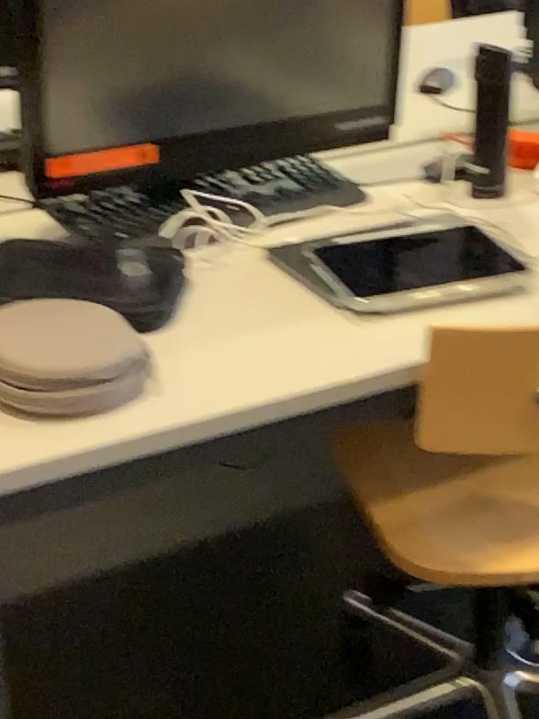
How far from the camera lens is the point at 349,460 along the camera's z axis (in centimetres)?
208

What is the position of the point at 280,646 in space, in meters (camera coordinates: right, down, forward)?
(0.02, 0.46, 2.36)

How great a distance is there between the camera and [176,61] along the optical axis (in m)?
2.00

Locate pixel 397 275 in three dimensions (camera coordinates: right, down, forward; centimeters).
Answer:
(16, -11, 185)

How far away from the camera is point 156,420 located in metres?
1.55

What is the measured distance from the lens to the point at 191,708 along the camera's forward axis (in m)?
2.23

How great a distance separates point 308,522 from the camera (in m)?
2.66

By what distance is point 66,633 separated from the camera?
7.93ft

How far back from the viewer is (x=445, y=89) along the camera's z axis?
248cm

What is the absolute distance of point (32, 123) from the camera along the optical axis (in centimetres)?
195

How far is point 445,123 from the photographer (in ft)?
7.96
